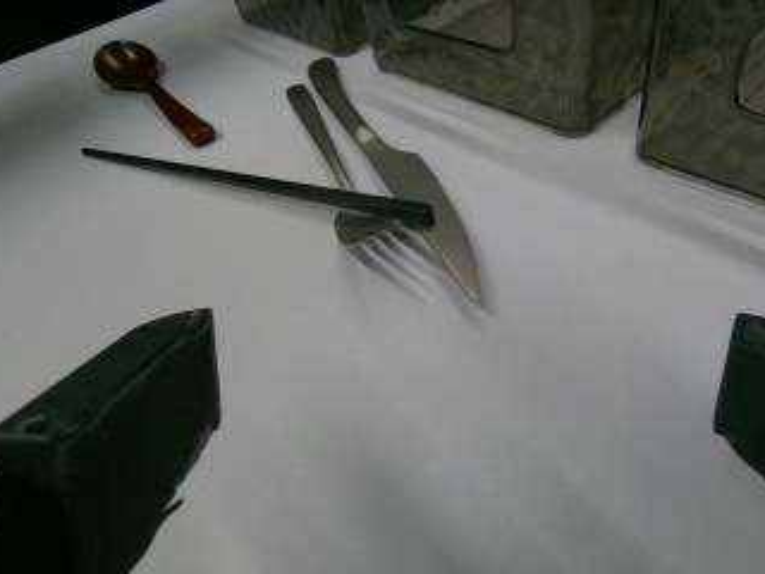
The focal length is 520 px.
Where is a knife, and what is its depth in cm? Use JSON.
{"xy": [405, 173], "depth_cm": 22.6}
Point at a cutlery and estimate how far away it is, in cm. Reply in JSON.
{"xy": [412, 211], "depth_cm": 19.9}
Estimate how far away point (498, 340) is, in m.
0.162
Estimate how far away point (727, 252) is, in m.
0.167
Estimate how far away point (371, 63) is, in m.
0.320
